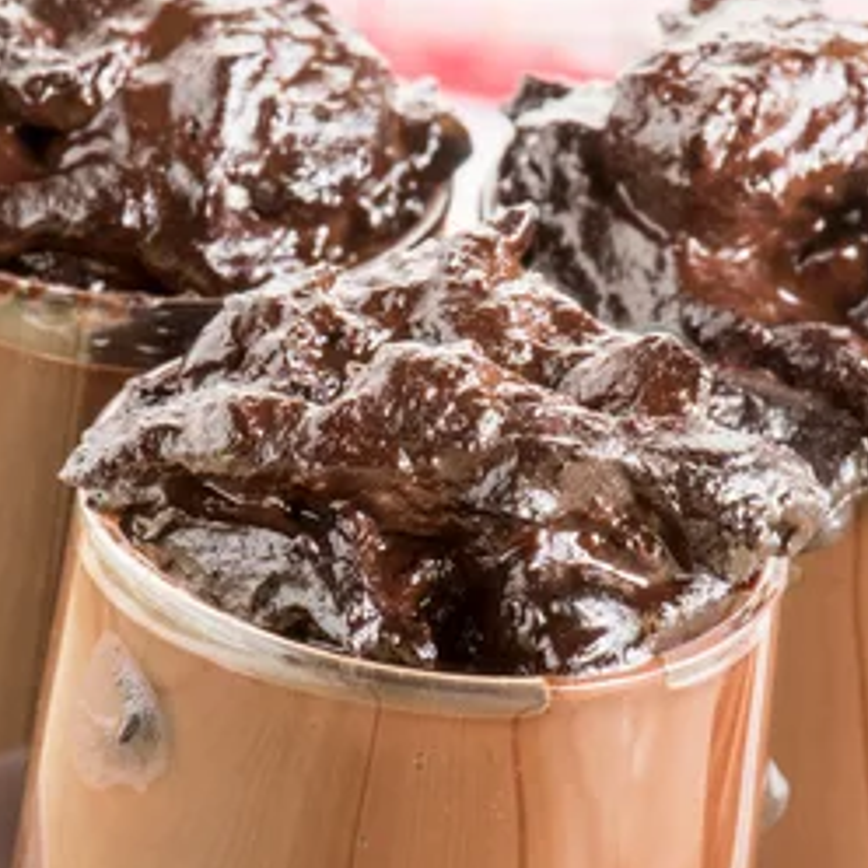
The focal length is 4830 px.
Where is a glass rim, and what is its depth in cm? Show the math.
Position in the image: (407, 680)
Edges: (85, 568), (764, 638)
Apparent size = √((764 - 85)² + (638 - 568)²) = 683 px
Actual size ≈ 4.5 cm
Distance = focal length · actual size / apparent size = 4830 · 4.5 / 683 = 31.8 cm
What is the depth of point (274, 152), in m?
0.362
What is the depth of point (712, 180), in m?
0.355
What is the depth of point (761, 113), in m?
0.357
